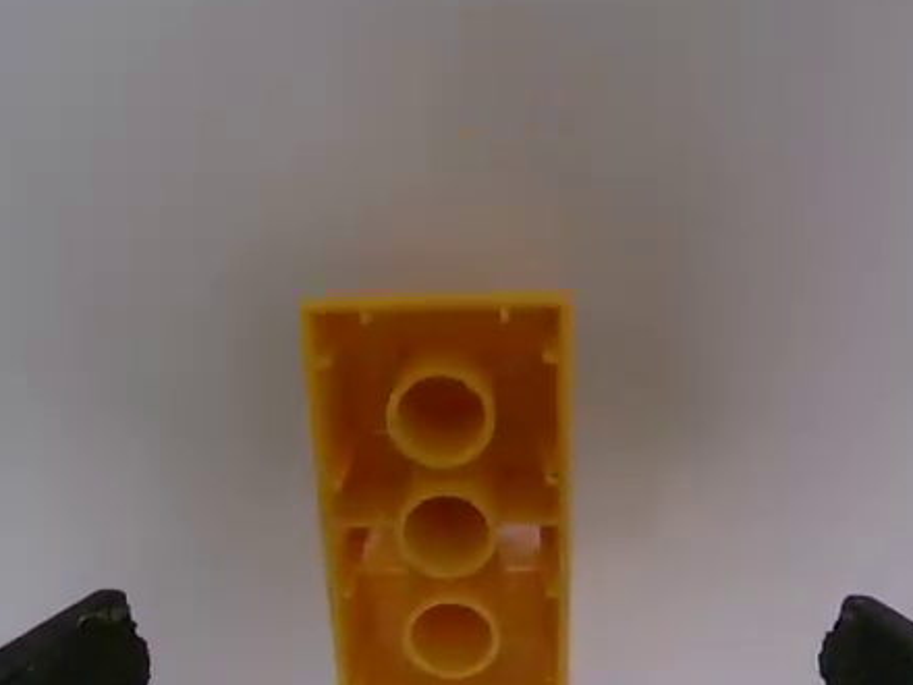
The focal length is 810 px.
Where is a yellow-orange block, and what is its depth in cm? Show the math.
Pixel: (438, 391)
Edge pixels: (322, 515), (567, 515)
Span in pixels = 567 - 322 = 245 px
Real span ≈ 3.0 cm
Depth = focal length · real span / span in pixels = 810 · 3.0 / 245 = 9.9 cm
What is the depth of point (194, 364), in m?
0.121
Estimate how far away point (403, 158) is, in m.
0.111
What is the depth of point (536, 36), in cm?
10.5
